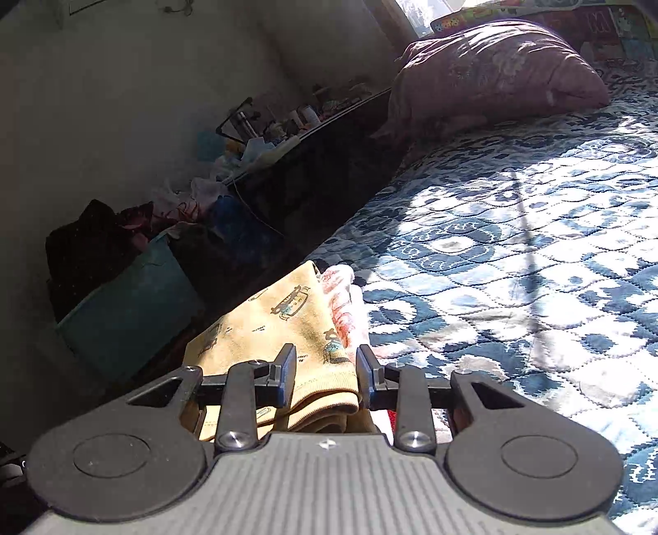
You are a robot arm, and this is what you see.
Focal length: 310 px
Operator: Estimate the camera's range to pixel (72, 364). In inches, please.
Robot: 27.1
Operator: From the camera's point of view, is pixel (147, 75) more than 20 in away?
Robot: Yes
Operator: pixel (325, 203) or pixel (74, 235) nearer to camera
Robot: pixel (74, 235)
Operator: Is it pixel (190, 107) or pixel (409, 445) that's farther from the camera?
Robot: pixel (190, 107)
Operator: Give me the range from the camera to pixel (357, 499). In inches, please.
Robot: 1.7
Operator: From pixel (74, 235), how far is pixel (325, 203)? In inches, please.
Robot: 35.4
